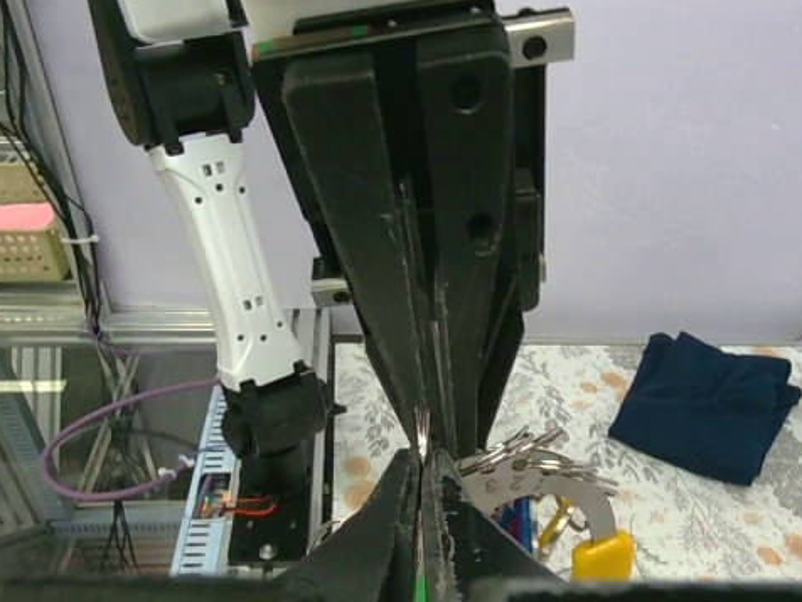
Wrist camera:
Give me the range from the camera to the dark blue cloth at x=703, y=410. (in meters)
0.741 meters.
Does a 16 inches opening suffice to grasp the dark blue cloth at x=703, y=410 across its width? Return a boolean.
True
